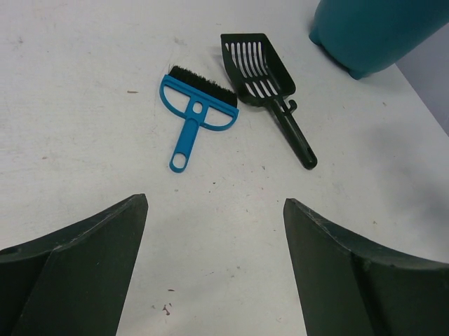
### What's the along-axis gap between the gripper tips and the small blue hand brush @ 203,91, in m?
0.232 metres

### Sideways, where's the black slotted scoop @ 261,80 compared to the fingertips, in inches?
2.4 inches right

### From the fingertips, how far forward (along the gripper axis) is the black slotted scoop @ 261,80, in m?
0.307 metres

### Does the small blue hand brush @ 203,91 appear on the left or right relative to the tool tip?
Left

